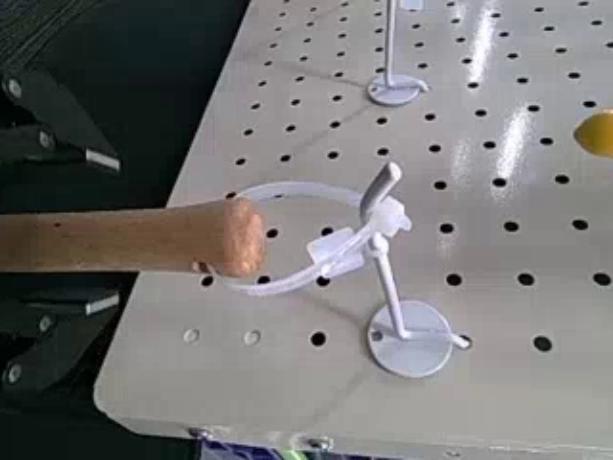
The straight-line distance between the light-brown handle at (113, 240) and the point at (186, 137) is 0.228 metres.
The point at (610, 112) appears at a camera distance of 0.102 metres.
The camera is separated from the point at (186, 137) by 0.317 metres.
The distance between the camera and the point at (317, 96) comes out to 0.288 metres.
